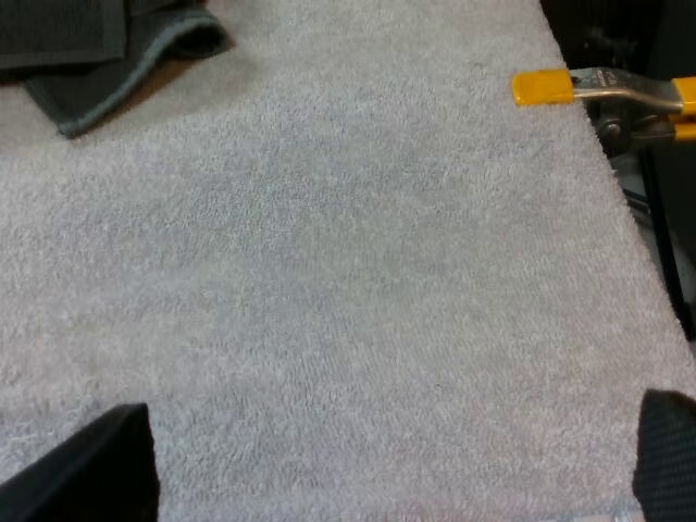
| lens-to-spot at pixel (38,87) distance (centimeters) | 39.8 |
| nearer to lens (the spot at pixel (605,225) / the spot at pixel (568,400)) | spot at pixel (568,400) |
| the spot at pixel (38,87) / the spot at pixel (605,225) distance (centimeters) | 33.0 |
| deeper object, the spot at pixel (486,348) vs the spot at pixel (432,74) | spot at pixel (432,74) |
